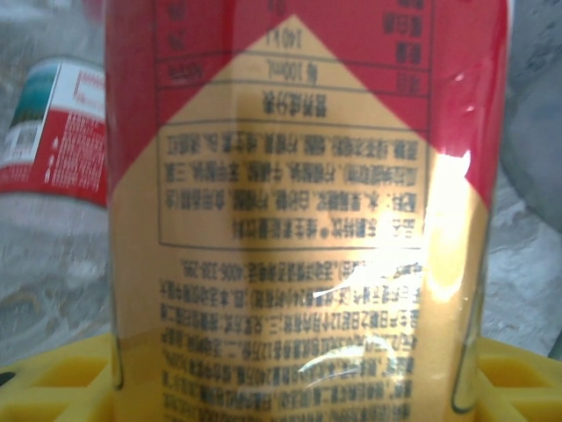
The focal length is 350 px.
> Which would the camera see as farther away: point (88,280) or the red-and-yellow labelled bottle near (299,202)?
point (88,280)
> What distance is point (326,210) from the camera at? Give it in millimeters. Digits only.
46
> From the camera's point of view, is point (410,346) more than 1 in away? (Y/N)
Y
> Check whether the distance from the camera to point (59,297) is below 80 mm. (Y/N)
N
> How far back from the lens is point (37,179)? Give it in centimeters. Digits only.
17.3
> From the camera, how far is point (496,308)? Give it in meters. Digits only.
0.327
